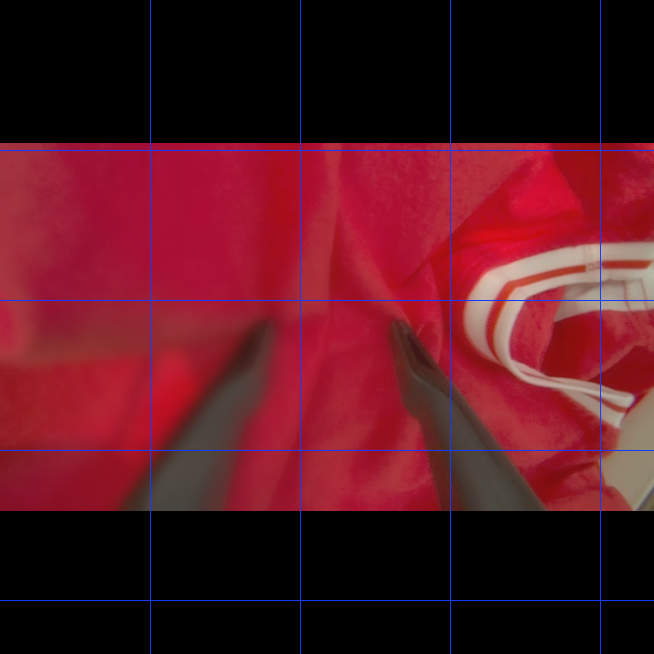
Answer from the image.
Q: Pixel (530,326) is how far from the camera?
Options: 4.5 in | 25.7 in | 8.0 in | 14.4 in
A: 4.5 in
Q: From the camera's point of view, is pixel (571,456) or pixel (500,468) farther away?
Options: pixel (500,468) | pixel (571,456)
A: pixel (571,456)
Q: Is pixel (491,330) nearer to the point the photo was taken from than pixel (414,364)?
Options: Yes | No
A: No
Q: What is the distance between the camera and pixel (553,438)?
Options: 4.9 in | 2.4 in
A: 4.9 in
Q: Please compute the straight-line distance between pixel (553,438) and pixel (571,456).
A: 0.6 in
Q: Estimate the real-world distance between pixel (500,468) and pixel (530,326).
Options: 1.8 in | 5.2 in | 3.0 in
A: 3.0 in
